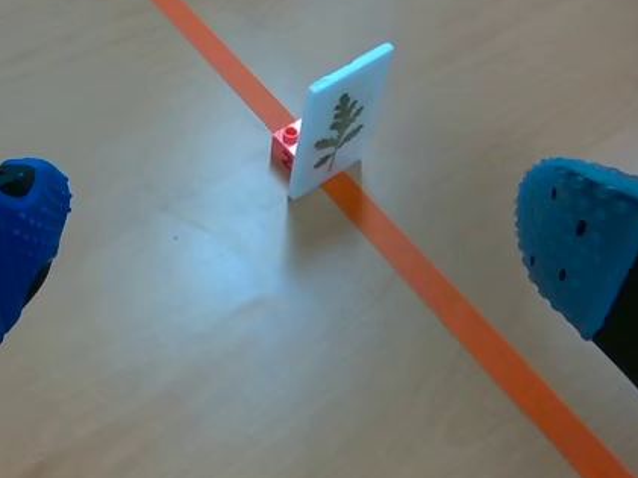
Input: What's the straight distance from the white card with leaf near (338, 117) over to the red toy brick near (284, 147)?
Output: 1.9 inches
